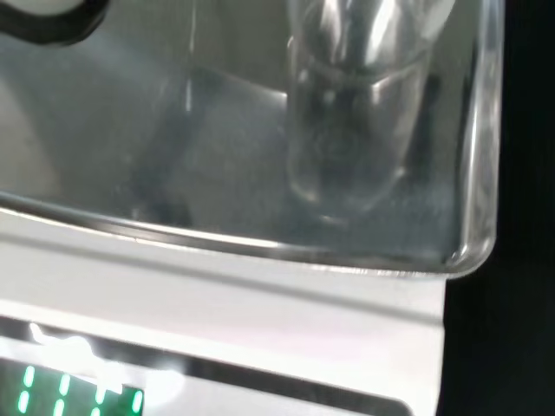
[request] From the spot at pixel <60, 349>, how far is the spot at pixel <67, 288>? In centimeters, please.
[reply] Straight line: 2.0 centimeters.
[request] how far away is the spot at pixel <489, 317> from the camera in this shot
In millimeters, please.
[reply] 205 millimeters, roughly.
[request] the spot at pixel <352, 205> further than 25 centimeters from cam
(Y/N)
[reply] N
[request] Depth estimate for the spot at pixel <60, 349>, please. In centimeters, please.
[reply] Its depth is about 17.0 centimeters.
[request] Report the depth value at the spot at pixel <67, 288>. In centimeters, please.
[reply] Its depth is about 17.6 centimeters.
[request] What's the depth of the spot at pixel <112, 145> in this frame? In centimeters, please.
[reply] The depth is 18.0 centimeters.
